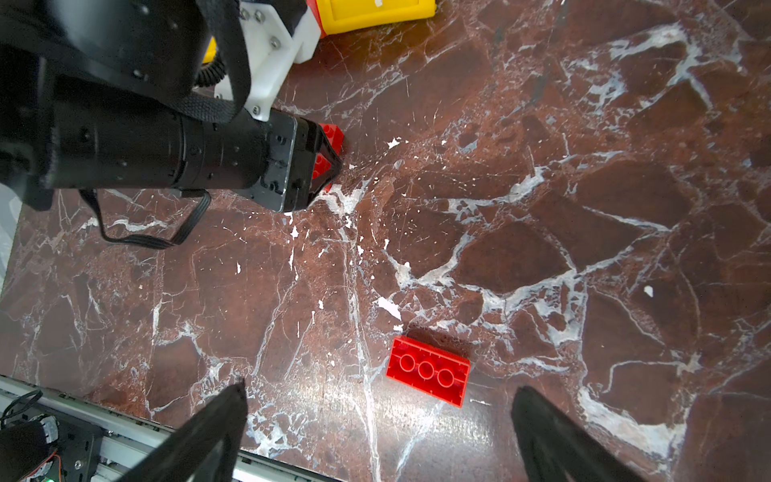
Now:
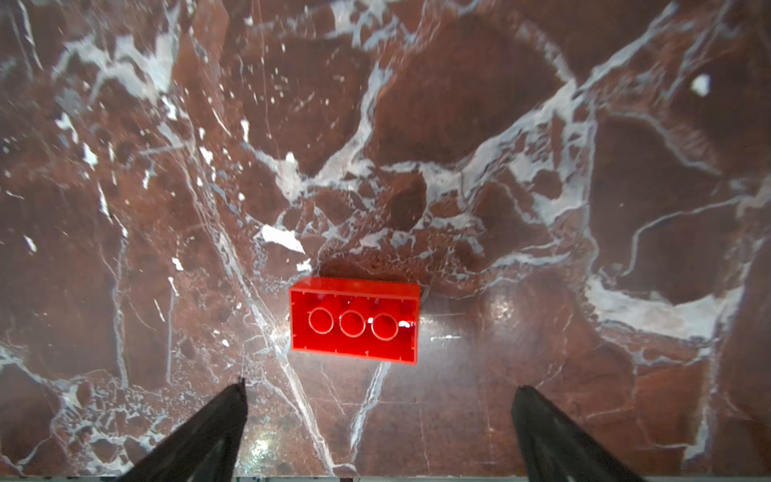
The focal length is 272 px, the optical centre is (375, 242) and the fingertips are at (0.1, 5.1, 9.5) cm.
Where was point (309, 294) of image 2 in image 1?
[404, 344]
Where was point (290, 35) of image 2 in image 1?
[423, 206]
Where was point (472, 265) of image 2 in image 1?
[505, 358]
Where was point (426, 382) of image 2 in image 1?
[462, 431]
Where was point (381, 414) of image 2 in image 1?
[425, 448]
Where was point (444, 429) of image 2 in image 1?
[468, 475]
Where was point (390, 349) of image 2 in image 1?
[446, 393]
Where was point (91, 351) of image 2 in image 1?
[243, 343]
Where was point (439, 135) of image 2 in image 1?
[495, 276]
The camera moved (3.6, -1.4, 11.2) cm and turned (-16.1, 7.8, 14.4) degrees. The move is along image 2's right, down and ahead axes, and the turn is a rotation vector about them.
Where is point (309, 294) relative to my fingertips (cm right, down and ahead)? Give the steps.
Match in image 1: (404, 344)
Lens distortion: small
Corrected for the turn = (404, 344) rotated by (16.1, -7.8, -14.4) degrees = (380, 258)
Shift in x = 380 - 309 = 71 px
Pixels from centre = 380 - 375 = 5 px
Depth = (focal length * move right - pixels from centre * move ahead) / shift = (272 * 3.6 - 5 * 11.2) / 71 = (979.2 - 56) / 71 = 923.2 / 71 = 13.0 cm
Right of the camera: about -3.2 cm
Down from the camera: about 2.3 cm
Offset = (right, down, depth) - fingertips = (-3.2, 2.3, 13.0) - (0.1, 5.1, 9.5) = (-3.3, -2.8, 3.5) cm
Between the fingers? no
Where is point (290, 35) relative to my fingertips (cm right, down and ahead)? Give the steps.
Match in image 1: (423, 206)
Lens distortion: small, but non-square pixels can throw off triangulation
Depth by eye: about 13.6 cm
Right of the camera: about -4.3 cm
Down from the camera: about -9.7 cm
Offset = (right, down, depth) - fingertips = (-4.3, -9.7, 13.6) - (0.1, 5.1, 9.5) = (-4.4, -14.8, 4.1) cm
Between the fingers? no
